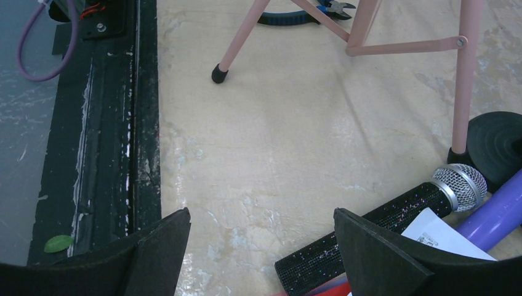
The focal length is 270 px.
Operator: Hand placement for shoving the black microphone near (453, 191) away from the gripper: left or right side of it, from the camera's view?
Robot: Left
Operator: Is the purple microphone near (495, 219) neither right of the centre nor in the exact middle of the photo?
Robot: No
